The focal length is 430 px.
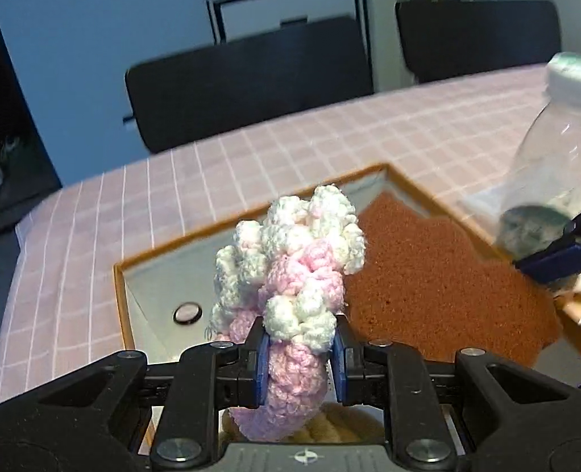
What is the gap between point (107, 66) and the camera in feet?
5.490

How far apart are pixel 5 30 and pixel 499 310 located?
207.0 centimetres

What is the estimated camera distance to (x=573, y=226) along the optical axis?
14.1cm

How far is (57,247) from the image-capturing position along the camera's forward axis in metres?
0.479

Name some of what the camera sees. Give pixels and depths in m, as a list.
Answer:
- pink checked tablecloth (212,176): 0.550 m

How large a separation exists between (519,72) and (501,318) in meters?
0.749

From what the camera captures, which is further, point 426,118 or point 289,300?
point 426,118

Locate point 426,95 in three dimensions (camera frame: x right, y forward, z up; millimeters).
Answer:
(225, 657, 234)

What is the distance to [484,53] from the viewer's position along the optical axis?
2.453 ft

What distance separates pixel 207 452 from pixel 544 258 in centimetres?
15.1

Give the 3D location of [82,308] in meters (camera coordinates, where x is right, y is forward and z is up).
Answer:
(-0.208, 0.387, -0.073)

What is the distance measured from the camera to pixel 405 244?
0.171m

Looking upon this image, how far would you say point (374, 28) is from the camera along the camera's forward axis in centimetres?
194.0

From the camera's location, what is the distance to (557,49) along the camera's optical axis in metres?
0.764

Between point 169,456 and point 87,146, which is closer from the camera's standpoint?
point 169,456

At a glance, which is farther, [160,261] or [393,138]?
[393,138]

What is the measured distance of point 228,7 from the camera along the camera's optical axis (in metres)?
1.765

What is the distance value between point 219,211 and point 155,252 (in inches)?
8.44
